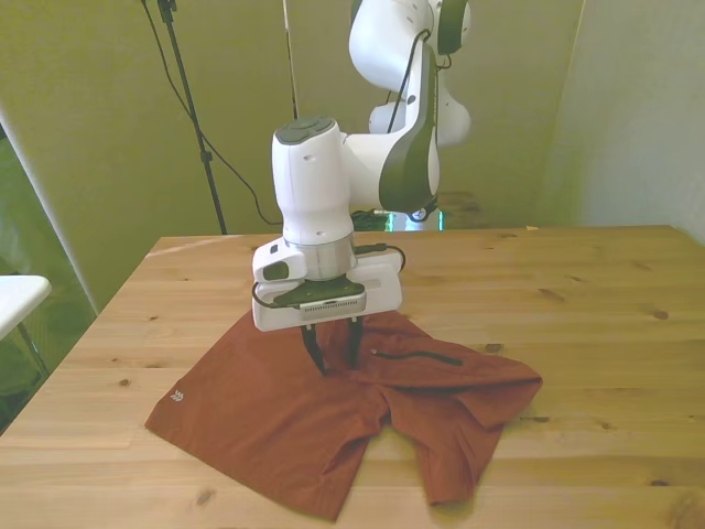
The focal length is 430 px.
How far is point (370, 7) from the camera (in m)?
0.615
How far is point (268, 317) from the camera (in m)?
0.557
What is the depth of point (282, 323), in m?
0.565
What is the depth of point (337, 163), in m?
0.470
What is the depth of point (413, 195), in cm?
51.0
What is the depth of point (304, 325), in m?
0.580
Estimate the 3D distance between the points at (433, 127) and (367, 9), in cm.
22.0
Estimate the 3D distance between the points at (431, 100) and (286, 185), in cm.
22.7
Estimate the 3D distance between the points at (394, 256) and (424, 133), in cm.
15.7
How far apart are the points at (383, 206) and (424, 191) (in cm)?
5.6
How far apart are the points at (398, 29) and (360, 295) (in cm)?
37.2
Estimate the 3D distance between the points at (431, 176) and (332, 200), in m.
0.125
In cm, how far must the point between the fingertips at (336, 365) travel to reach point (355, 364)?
3.0
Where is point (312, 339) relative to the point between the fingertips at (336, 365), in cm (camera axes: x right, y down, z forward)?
-3.2, -4.5, -4.0
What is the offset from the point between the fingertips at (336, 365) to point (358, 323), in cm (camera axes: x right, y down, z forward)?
3.2, -6.7, -4.1
